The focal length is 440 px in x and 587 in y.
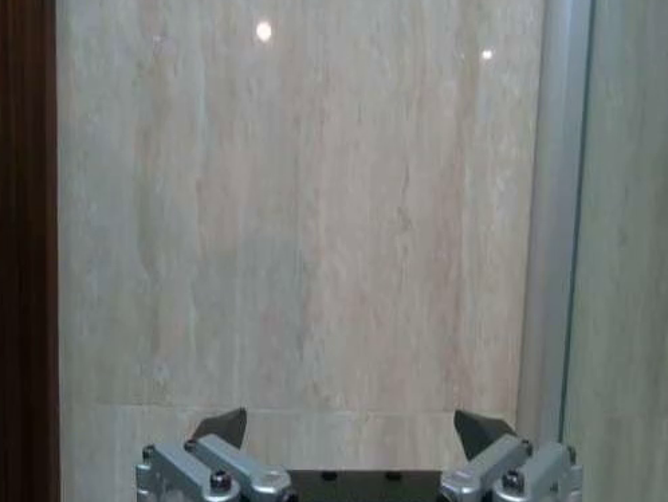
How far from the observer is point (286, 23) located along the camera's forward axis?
0.446 meters

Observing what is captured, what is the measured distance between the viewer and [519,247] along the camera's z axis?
47.6 centimetres

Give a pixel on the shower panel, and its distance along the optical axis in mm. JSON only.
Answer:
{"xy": [641, 218], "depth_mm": 493}

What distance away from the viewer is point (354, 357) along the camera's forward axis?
0.464 metres

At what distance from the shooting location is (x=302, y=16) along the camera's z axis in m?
0.447

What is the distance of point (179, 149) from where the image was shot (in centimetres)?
44.1

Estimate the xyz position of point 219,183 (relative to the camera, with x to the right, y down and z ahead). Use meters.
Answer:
(-0.117, -0.052, 0.446)

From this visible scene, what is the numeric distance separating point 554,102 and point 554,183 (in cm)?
6.3

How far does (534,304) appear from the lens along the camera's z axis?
1.483 ft

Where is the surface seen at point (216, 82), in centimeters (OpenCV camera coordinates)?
(-11.8, -12.7, 44.2)

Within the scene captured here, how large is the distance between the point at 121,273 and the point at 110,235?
0.030 meters

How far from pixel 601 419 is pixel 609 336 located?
72 mm

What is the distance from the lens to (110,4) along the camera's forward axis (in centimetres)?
43.0

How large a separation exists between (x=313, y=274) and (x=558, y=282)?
24.9cm

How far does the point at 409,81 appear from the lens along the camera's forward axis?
1.507 ft
